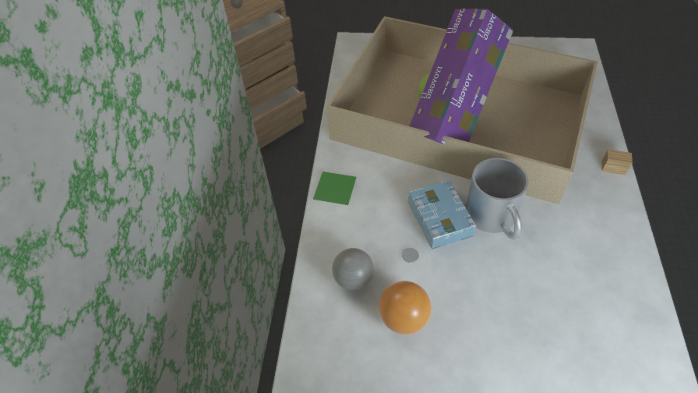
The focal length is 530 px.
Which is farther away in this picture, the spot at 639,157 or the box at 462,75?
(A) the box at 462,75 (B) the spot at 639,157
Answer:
B
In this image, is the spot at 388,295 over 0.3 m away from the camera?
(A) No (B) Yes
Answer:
B
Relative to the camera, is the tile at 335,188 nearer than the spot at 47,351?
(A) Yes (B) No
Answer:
B
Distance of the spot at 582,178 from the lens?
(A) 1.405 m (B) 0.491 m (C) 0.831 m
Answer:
C
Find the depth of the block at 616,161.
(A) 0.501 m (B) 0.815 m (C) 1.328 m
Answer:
B
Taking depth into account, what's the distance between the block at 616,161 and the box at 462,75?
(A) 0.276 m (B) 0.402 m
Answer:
A
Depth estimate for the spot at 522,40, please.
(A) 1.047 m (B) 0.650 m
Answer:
A
